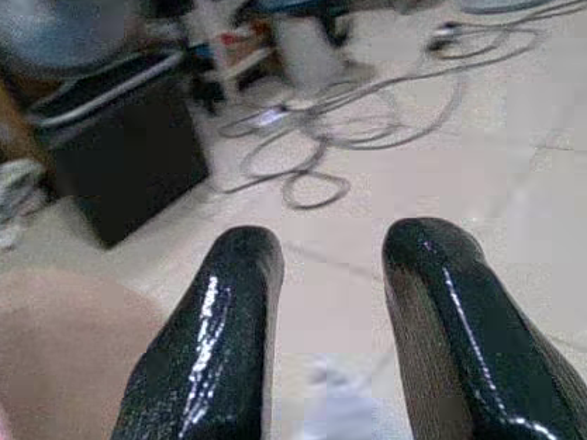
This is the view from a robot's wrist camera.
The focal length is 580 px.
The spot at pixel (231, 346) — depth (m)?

Approximately 0.066m

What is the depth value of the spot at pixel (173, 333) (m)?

Approximately 0.069m

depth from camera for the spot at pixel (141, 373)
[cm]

Approximately 6.6cm

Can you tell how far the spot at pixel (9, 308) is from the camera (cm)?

Approximately 65.4cm

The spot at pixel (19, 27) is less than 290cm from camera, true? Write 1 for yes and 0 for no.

1

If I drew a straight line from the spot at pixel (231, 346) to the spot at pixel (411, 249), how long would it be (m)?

Approximately 0.034m

